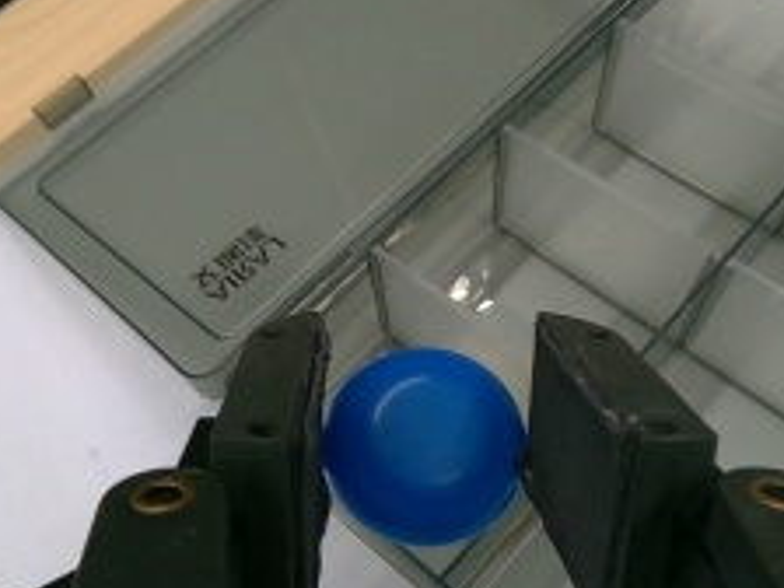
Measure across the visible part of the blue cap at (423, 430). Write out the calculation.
Real span ≈ 2.5 cm
Edges: (423, 351), (423, 544)
Span in pixels = 544 - 351 = 193 px
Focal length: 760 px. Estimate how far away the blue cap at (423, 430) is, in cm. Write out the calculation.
Distance = focal length · real span / span in pixels = 760 · 2.5 / 193 = 9.8 cm
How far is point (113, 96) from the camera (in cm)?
26.4
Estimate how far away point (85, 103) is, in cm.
26.3
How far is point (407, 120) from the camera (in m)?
0.25
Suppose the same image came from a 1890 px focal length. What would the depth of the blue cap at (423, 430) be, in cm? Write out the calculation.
Distance = focal length · real span / span in pixels = 1890 · 2.5 / 193 = 24.5 cm
